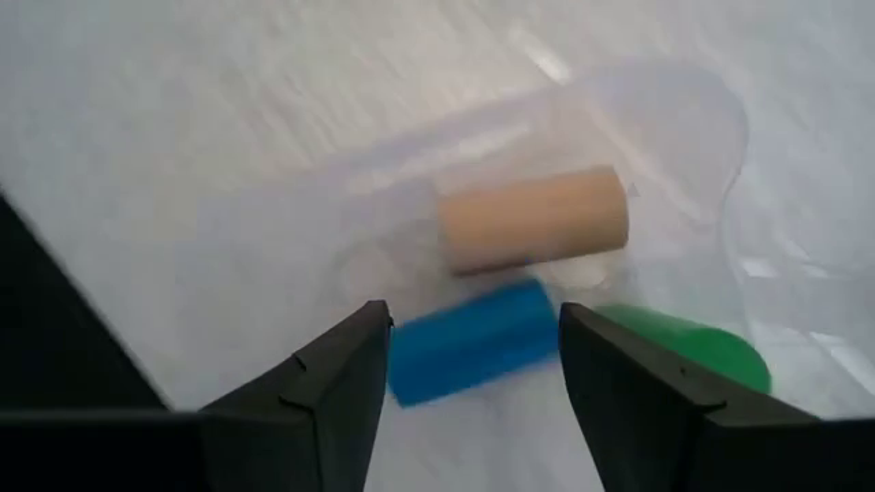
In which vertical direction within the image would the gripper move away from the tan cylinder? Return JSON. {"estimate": "down"}
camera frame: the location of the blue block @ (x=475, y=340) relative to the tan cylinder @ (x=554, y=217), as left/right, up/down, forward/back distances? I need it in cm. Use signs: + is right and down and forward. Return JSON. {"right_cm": -2.6, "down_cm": 4.0, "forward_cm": 0.0}
